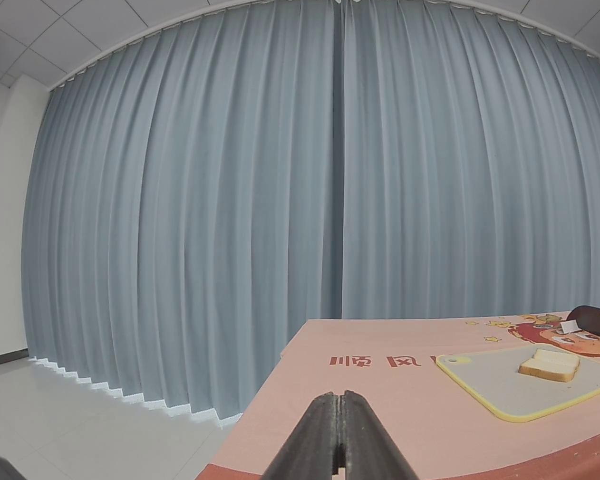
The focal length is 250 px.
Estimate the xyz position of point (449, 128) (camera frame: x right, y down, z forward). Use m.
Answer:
(0.795, -0.640, 1.167)

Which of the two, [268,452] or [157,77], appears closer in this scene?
[268,452]

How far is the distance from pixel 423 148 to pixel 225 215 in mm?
1087

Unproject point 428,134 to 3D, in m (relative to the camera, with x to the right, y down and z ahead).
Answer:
(0.662, -0.578, 1.171)

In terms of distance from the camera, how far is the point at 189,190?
132.7cm

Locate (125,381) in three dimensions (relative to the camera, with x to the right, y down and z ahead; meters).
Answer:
(-1.174, 0.881, 1.298)

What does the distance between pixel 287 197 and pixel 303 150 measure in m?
0.266

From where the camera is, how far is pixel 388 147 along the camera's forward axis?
46.19 inches

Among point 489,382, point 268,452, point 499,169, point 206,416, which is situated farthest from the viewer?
point 206,416

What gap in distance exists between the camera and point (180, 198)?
134.5cm

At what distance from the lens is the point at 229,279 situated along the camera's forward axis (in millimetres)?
1282

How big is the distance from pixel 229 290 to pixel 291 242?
416 millimetres

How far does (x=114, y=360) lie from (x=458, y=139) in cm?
249.1

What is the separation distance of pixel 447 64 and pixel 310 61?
83.3 centimetres

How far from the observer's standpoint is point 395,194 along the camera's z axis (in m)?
1.167

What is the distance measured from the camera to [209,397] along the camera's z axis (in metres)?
1.240

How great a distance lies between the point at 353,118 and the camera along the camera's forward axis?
121.6 centimetres

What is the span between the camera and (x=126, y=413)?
43.90 inches

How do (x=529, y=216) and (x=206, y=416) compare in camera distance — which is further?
(x=206, y=416)

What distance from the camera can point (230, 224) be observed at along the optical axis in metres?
1.311

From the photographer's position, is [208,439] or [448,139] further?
[448,139]

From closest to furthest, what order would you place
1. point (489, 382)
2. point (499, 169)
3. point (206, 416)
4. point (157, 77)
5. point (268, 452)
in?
point (268, 452)
point (489, 382)
point (499, 169)
point (206, 416)
point (157, 77)

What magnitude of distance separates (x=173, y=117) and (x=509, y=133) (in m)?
1.998
